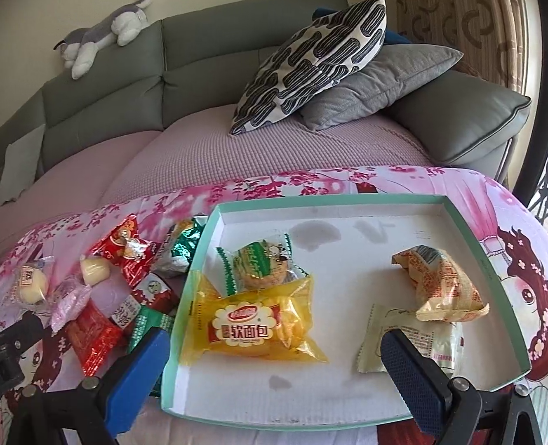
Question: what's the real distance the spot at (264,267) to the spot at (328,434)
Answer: Around 15.0 cm.

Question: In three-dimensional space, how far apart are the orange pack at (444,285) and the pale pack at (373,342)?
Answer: Around 7.0 cm.

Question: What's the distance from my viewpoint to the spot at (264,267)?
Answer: Around 22.4 cm.

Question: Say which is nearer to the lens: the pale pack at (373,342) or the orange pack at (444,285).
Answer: The orange pack.

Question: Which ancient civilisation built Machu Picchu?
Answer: The Inca

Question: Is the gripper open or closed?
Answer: It is open.

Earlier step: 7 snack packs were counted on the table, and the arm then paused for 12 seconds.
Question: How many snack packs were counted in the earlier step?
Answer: 7 snack packs

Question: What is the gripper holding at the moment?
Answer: The gripper isn't holding anything.

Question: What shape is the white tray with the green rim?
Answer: The tray is rectangular with rounded corners.

